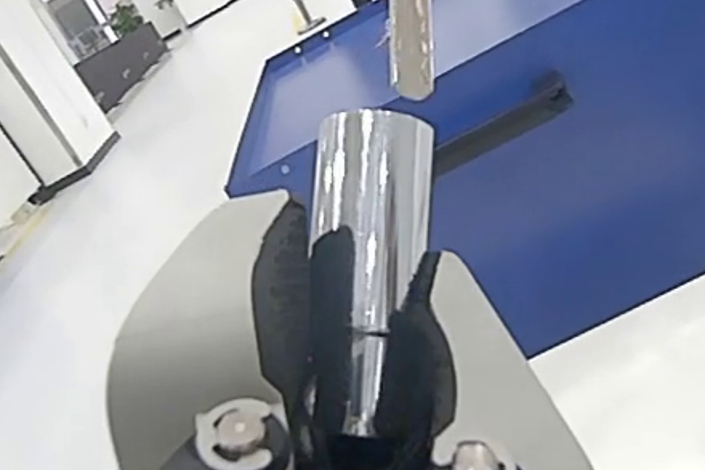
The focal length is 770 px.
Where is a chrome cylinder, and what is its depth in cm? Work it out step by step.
Pixel: (370, 191)
Edges: (358, 435), (375, 111)
Apparent span = √((375 − 358)² + (435 − 111)²) = 324 px
True span ≈ 5.4 cm
Depth = focal length × true span ÷ apparent span = 770 × 5.4 ÷ 324 = 12.8 cm
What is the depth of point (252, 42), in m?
6.58
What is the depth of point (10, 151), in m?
5.76
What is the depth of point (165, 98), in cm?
675.0
